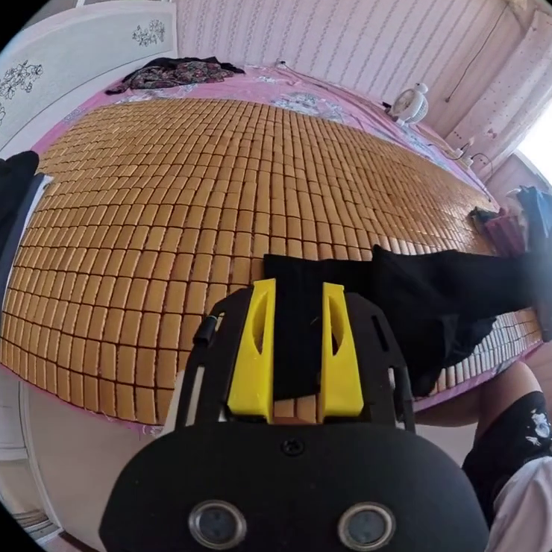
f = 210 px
the point at (x=358, y=179) depth: 44 centimeters
less depth (the point at (x=356, y=172) vs the point at (x=167, y=225)): the point at (x=167, y=225)
the point at (x=358, y=179) / the point at (x=160, y=271) distance: 45 centimeters
range delta the point at (x=299, y=192) minus the point at (x=124, y=386): 19 centimeters
Euclidean distance the point at (x=167, y=225) to the point at (x=356, y=172): 44 centimeters
depth reading for the point at (x=160, y=271): 24 centimeters
camera-to-point at (x=177, y=364) distance: 19 centimeters
